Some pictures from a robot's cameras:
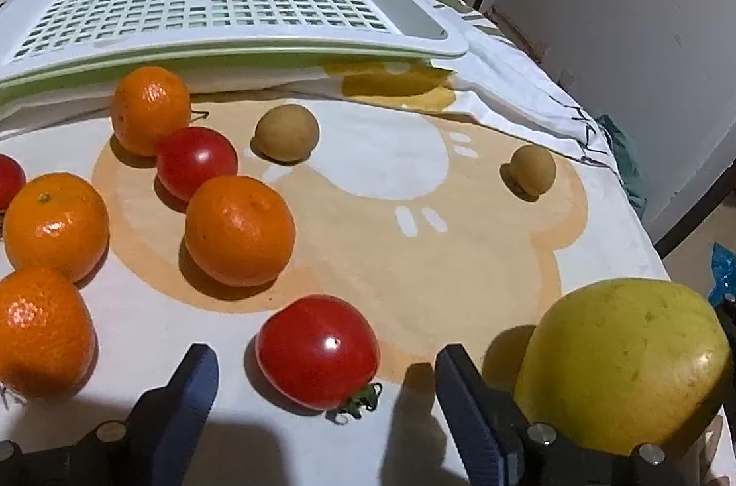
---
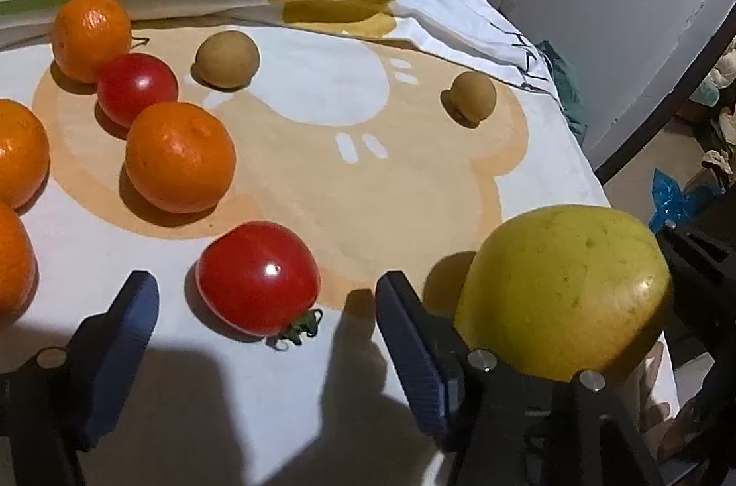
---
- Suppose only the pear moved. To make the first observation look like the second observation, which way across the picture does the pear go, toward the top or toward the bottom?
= toward the top
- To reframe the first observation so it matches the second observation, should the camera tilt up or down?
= down
